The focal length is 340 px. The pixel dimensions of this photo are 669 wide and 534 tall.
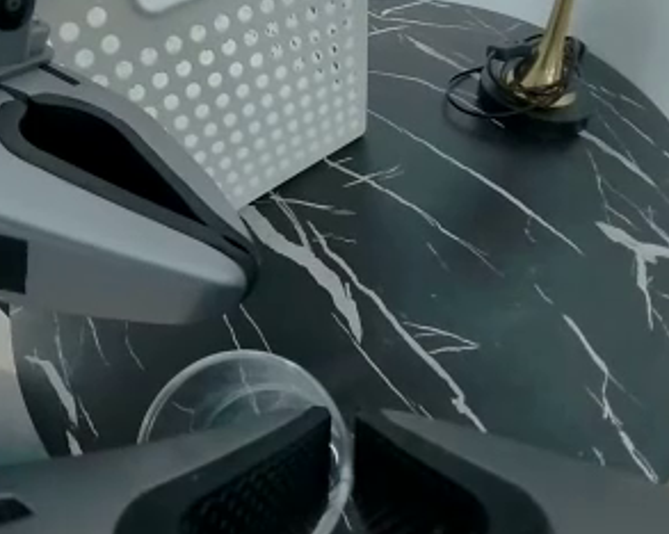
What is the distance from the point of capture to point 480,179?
0.918ft

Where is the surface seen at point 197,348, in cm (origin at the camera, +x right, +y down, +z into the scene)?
(-9.7, 5.8, 23.5)

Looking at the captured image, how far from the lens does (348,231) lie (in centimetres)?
26.8

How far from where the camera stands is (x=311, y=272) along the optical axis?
25.4 cm

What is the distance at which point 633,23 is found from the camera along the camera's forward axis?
29.7 centimetres

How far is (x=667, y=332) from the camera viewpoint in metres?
0.190

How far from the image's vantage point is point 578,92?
295mm

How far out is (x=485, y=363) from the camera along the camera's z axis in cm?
20.5

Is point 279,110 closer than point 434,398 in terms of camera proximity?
No

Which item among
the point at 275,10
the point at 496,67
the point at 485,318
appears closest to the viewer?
the point at 275,10

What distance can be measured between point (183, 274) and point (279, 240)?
185mm

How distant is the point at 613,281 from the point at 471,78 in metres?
0.282

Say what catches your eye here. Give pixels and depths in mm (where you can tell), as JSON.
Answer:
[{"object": "black marble table", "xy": [533, 277], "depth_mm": 228}, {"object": "basket", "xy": [234, 49], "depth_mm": 184}, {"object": "clear glass cup", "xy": [220, 400]}]

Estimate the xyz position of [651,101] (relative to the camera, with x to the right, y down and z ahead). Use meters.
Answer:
(0.411, -0.210, 0.317)

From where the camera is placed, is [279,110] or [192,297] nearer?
[192,297]

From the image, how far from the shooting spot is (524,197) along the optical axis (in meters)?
0.264

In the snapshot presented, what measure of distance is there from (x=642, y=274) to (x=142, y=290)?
0.319 m

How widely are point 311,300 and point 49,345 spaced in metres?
0.232
